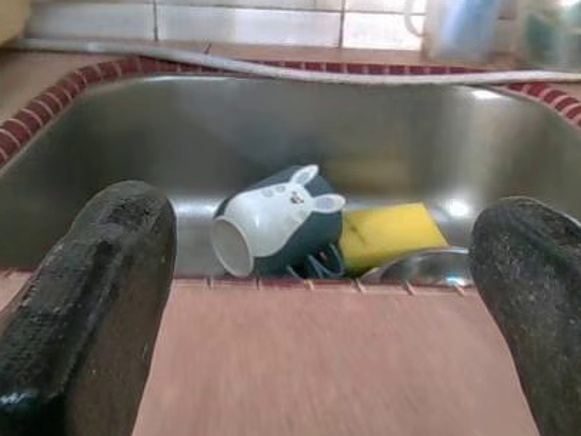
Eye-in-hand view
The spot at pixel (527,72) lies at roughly 0.501 metres from the camera.
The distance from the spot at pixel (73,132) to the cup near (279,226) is 0.177 metres.
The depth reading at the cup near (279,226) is 0.467 metres.
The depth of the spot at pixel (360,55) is 0.560 metres.
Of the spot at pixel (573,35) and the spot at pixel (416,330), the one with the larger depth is the spot at pixel (573,35).
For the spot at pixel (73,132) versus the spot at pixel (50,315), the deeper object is the spot at pixel (73,132).
